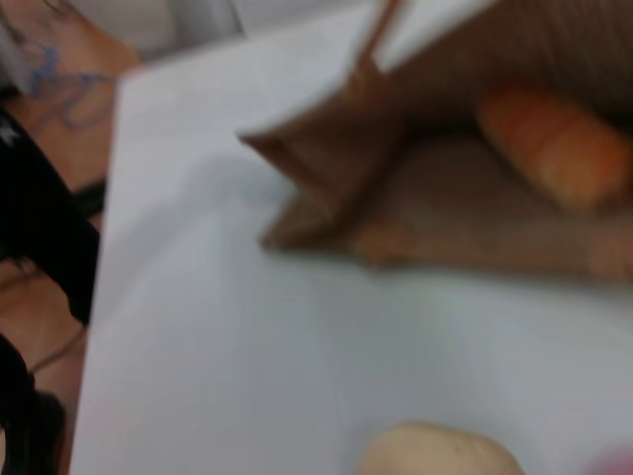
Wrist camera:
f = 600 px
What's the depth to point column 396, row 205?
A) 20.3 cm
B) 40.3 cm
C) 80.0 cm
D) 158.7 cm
B
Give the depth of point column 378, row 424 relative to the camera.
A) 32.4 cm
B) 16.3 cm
A
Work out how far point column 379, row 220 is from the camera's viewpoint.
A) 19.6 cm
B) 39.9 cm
B
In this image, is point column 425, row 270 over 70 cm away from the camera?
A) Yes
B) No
B
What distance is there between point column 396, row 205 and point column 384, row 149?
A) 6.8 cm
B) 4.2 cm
B
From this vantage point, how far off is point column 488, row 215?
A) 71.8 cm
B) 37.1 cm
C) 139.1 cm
B
